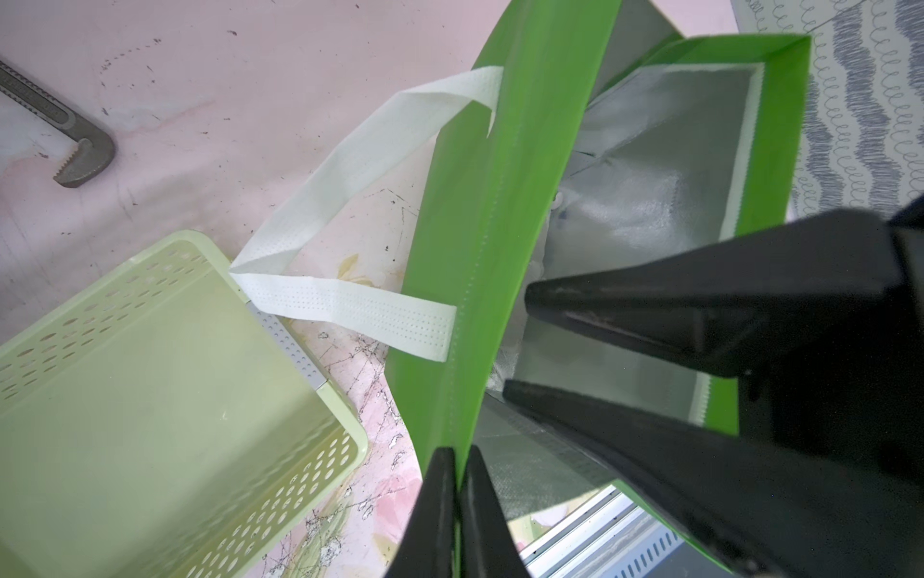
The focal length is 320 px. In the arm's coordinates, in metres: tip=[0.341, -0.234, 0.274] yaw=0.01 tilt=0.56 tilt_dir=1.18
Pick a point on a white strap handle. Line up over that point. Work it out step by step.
White strap handle: at (409, 321)
Going straight down, the gripper lands at: (456, 465)
Offset right in the picture ≈ -0.011 m
Offset up in the picture ≈ 0.037 m
Picture right, in the arm's axes = (cos(yaw), sin(yaw)) = (cos(0.01), sin(0.01)) = (1.000, 0.010)
Picture up, in the arm's axes = (-sin(yaw), cos(yaw)) = (-0.010, 1.000)
Move = offset right × picture right + offset up × picture up = -0.011 × (1.000, 0.010) + 0.037 × (-0.010, 1.000) = (-0.011, 0.037) m
New position = tip + move = (0.341, -0.234) + (-0.011, 0.037) = (0.330, -0.197) m
Length of the move = √((-0.011)² + 0.037²) = 0.039 m
Lined up already (within 0.02 m)? 0.039 ≥ 0.02, so no
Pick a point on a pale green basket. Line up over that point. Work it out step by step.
Pale green basket: at (181, 434)
Going straight down, the gripper lands at: (456, 465)
Offset right in the picture ≈ -0.197 m
Offset up in the picture ≈ -0.071 m, ignoring height (the point only appears above the landing spot because of the viewpoint)
Picture right, in the arm's axes = (cos(yaw), sin(yaw)) = (cos(0.01), sin(0.01)) = (1.000, 0.010)
Picture up, in the arm's axes = (-sin(yaw), cos(yaw)) = (-0.010, 1.000)
Move = offset right × picture right + offset up × picture up = -0.197 × (1.000, 0.010) + (-0.071) × (-0.010, 1.000) = (-0.196, -0.073) m
New position = tip + move = (0.341, -0.234) + (-0.196, -0.073) = (0.145, -0.307) m
Length of the move = √((-0.196)² + (-0.073)²) = 0.209 m
Lined up already (within 0.02 m)? 0.209 ≥ 0.02, so no
